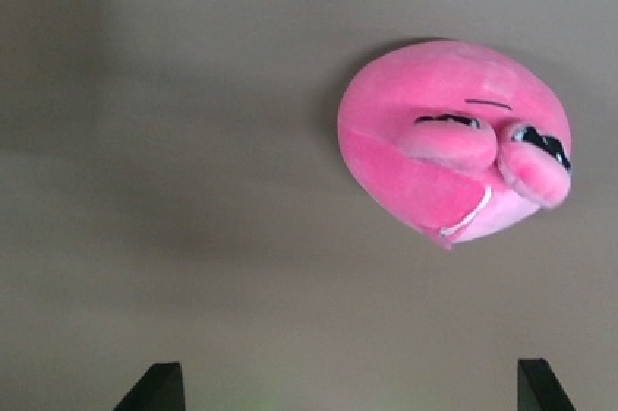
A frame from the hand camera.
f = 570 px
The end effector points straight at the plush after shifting 52 millimetres to the right and 56 millimetres up.
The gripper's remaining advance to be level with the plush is 181 millimetres.
